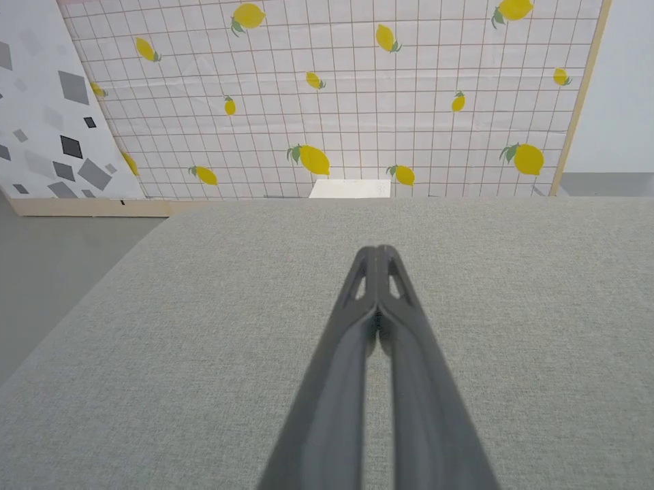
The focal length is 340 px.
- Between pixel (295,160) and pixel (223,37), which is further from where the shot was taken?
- pixel (295,160)
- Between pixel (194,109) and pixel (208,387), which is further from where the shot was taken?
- pixel (194,109)
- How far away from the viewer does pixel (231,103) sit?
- 90.2cm
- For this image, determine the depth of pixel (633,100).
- 84.6cm
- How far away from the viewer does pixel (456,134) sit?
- 84.0cm
